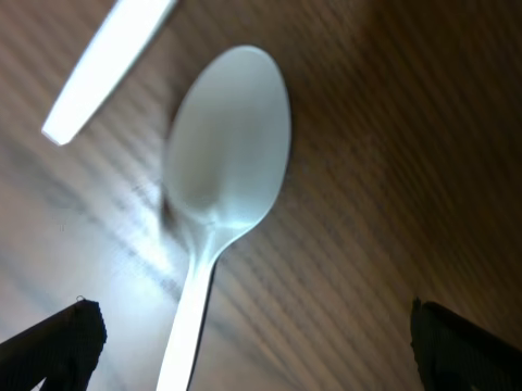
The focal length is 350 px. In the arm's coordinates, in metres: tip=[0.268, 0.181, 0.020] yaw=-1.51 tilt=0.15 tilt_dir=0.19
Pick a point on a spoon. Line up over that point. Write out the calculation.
Spoon: pixel (224, 167)
Spot straight below the gripper: (252, 262)
Error right in the picture ≈ -0.009 m
Error up in the picture ≈ 0.035 m
Picture right, in the arm's axes = (cos(yaw), sin(yaw)) = (cos(-1.51), sin(-1.51)) = (0.061, -0.998)
Picture up, in the arm's axes = (-sin(yaw), cos(yaw)) = (0.998, 0.061)
Move = error right · picture right + error up · picture up = -0.009 · (0.061, -0.998) + 0.035 · (0.998, 0.061) = (0.034, 0.011) m
New position = tip + move = (0.268, 0.181) + (0.034, 0.011) = (0.302, 0.192) m
Distance to move = √(0.034² + 0.011²) = 0.036 m
Lined up to begin with (within 0.02 m)? 0.036 ≥ 0.02, so no
